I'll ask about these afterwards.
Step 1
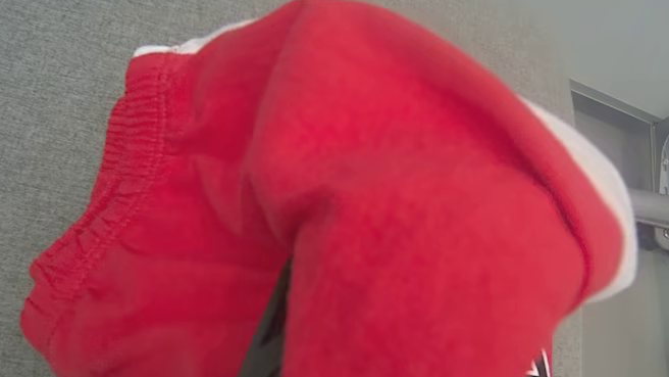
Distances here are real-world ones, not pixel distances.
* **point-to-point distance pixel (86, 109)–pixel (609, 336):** 73.5 centimetres
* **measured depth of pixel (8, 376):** 17.4 centimetres
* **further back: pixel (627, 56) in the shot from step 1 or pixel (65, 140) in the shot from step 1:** pixel (627, 56) in the shot from step 1
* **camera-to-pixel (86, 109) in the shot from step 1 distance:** 21.4 centimetres
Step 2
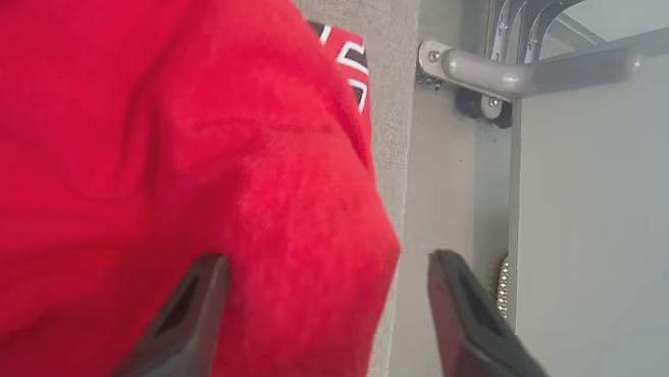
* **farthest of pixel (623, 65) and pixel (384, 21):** pixel (623, 65)
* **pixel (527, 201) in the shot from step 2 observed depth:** 65.0 centimetres
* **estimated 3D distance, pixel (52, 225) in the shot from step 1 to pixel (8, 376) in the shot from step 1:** 5.7 centimetres
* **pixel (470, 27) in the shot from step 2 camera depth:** 75.1 centimetres
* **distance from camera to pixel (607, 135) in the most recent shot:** 59.5 centimetres
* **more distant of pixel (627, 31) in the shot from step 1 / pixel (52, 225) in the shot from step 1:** pixel (627, 31) in the shot from step 1
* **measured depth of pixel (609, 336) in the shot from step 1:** 70.5 centimetres
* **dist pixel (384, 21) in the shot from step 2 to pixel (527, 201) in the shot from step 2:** 46.7 centimetres
